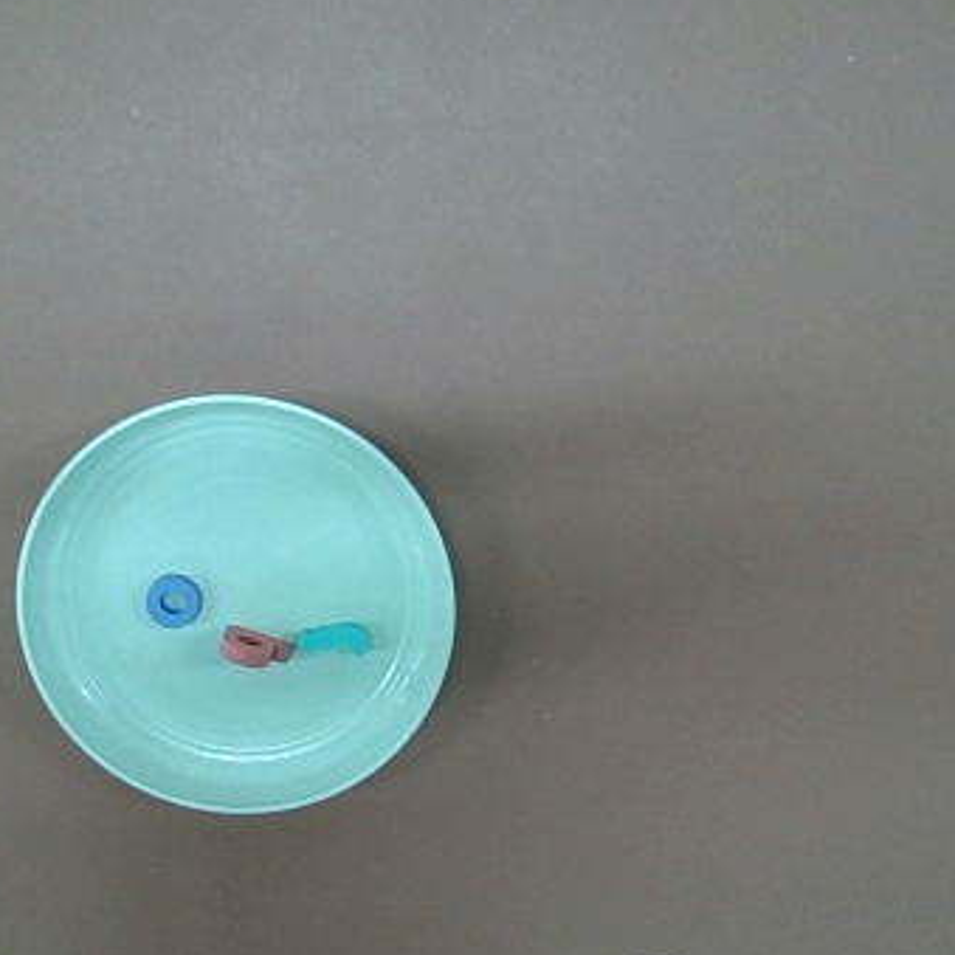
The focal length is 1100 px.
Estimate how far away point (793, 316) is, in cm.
48.6
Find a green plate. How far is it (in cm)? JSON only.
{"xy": [252, 494], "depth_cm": 50.1}
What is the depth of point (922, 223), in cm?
47.6
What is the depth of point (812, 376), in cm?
49.3
